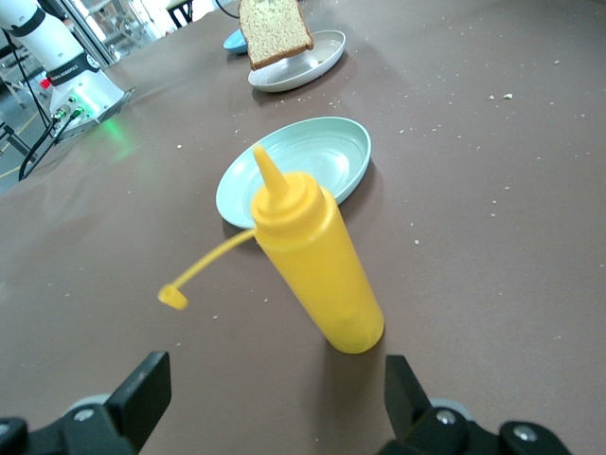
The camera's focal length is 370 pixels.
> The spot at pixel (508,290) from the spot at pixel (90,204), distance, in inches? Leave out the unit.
25.9
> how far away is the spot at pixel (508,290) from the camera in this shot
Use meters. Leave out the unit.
0.264
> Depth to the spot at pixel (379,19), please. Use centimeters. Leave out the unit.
74.0
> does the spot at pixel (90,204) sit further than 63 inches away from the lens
no
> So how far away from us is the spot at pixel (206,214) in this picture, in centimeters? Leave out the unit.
48.5
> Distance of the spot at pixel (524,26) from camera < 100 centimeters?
yes
